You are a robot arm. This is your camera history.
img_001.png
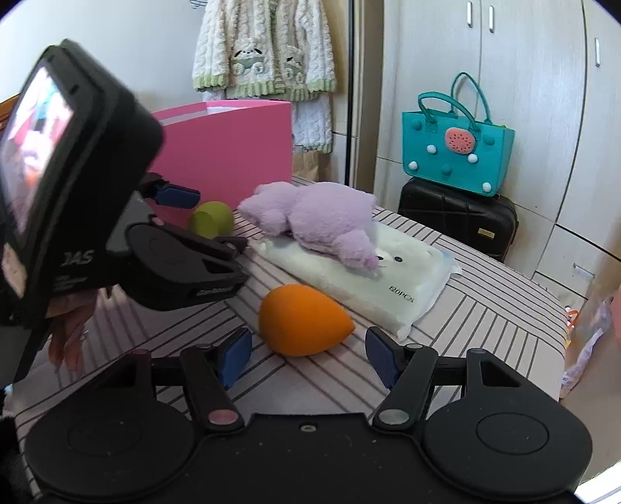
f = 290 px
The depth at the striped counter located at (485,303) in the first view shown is 19 cm.
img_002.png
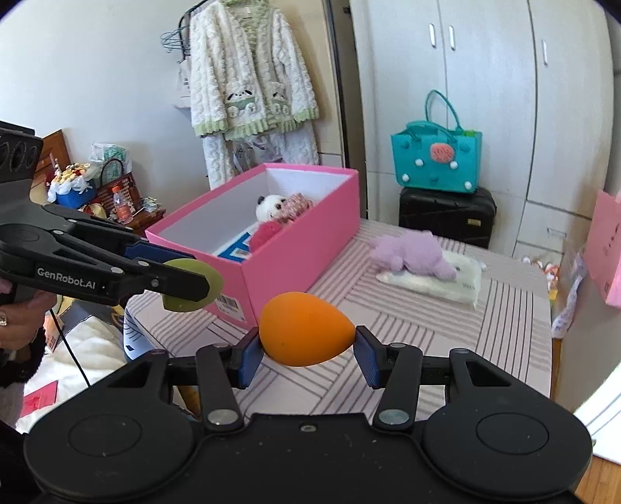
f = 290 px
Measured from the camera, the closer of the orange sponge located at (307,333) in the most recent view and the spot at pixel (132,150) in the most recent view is the orange sponge located at (307,333) in the most recent view.
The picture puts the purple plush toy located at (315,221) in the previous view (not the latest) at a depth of 20 cm.
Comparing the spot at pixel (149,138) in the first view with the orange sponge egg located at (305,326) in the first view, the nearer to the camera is the spot at pixel (149,138) in the first view.
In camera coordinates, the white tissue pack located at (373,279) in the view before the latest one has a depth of 19 cm.
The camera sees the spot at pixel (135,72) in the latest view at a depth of 104 cm.
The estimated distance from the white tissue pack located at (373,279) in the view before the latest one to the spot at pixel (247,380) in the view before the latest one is 10 cm.
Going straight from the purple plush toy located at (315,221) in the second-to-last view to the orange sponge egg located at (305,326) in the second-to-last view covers 8 cm.
